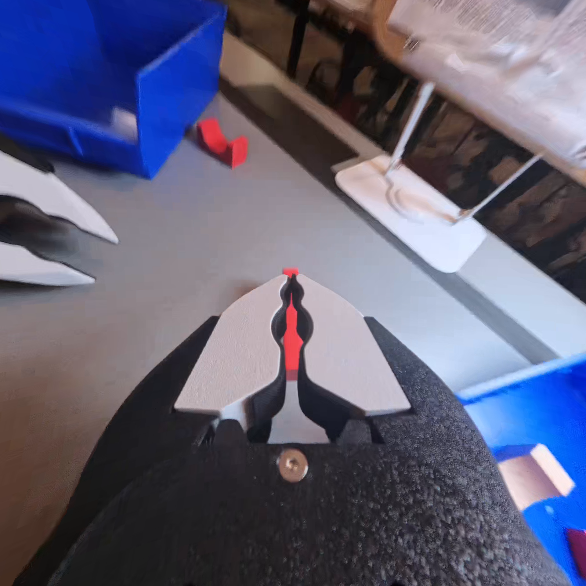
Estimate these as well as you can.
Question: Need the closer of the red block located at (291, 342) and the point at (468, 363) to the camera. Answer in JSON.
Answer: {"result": "red block located at (291, 342)"}

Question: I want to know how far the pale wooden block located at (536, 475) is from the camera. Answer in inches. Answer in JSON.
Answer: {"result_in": 7.5}

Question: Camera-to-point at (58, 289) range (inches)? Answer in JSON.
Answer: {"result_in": 7.9}

